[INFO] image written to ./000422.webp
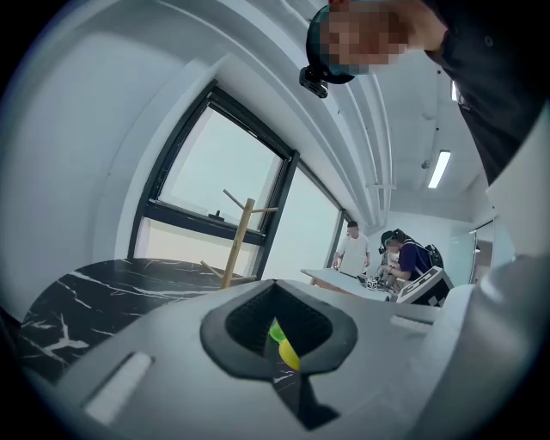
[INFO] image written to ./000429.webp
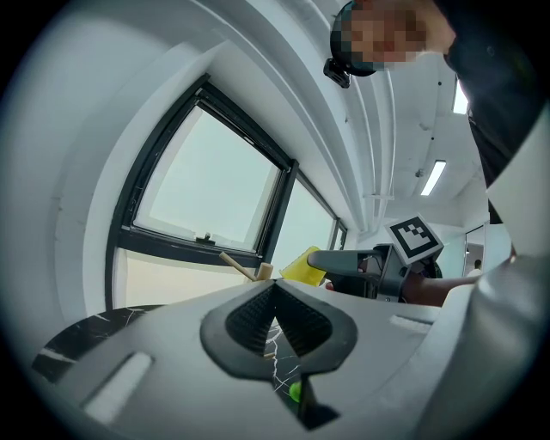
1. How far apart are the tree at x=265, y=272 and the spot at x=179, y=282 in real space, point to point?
70.7 centimetres.
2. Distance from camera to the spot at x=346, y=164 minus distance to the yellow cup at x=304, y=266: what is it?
102.2 centimetres.
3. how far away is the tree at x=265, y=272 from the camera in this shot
19.3 centimetres.
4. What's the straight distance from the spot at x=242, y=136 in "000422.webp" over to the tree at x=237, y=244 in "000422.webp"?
90.9 centimetres.
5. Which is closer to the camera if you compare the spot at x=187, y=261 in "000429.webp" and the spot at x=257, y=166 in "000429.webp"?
The spot at x=187, y=261 in "000429.webp".
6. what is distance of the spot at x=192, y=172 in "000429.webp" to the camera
61.4 centimetres.
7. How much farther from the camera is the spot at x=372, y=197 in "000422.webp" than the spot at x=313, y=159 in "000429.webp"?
95.5 centimetres.
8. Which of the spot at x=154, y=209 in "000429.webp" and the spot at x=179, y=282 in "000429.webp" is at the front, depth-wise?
The spot at x=154, y=209 in "000429.webp".
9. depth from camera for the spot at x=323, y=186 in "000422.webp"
170.5 centimetres.
